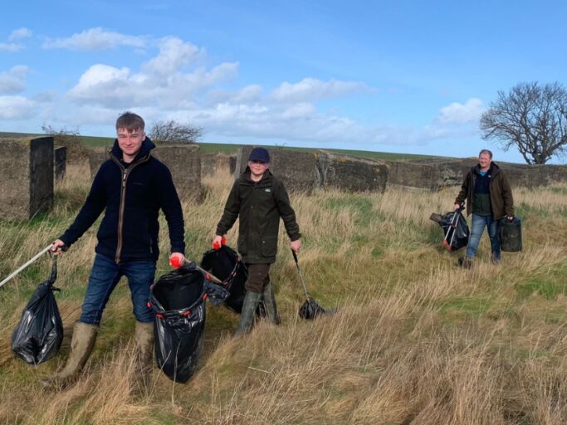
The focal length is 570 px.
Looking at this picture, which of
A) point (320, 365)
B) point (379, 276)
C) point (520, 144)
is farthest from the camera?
point (520, 144)

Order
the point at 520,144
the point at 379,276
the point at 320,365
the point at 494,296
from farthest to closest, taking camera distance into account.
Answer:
the point at 520,144 → the point at 379,276 → the point at 494,296 → the point at 320,365

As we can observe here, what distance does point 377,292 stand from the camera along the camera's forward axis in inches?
263

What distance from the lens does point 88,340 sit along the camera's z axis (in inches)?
154

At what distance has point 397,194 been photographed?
44.4 ft

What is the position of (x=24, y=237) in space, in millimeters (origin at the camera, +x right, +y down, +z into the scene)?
(-3137, 307, 6858)

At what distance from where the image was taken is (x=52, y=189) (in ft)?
29.0

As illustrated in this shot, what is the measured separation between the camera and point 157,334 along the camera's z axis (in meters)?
3.85

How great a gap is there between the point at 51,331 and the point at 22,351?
211 millimetres

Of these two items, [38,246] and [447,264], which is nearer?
[38,246]

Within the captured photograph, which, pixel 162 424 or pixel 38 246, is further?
pixel 38 246

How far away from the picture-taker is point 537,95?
39.0 m

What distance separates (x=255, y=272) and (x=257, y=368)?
43.5 inches

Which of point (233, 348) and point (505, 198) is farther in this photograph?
point (505, 198)

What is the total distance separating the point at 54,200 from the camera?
899cm

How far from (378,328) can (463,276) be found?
2539 mm

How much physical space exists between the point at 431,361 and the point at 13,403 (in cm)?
269

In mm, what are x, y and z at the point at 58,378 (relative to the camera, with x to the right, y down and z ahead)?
(-1490, 1103, 3752)

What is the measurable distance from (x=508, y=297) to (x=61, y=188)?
23.5 ft

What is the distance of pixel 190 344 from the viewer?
3.82 m

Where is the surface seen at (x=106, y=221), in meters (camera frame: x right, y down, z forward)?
(-1.20, 0.06, 3.84)

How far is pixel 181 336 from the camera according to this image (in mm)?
3788

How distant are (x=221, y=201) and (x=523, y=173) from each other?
1490 centimetres
